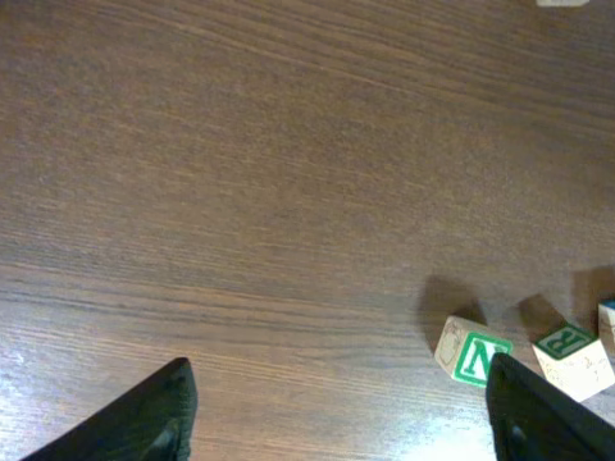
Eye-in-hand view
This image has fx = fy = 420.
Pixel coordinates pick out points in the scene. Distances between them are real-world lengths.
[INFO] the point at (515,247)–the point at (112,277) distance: 0.245m.
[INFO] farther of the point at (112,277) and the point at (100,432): The point at (112,277).
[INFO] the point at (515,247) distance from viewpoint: 0.255m.
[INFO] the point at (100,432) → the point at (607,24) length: 0.324m.
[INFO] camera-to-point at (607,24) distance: 0.243m.
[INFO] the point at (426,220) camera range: 0.251m.
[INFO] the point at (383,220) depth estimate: 0.250m.
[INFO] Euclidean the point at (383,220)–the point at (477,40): 0.123m.
